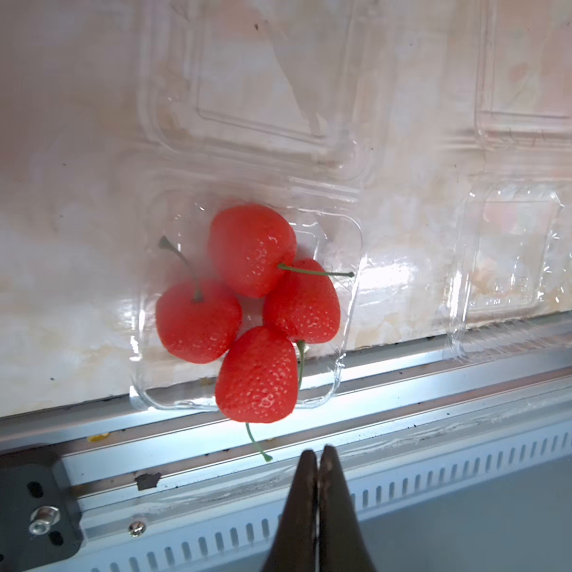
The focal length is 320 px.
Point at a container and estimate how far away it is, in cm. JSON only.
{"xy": [536, 227], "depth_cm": 20.9}
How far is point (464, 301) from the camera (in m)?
0.213
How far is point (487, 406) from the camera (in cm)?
24.6
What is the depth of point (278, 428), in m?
0.209
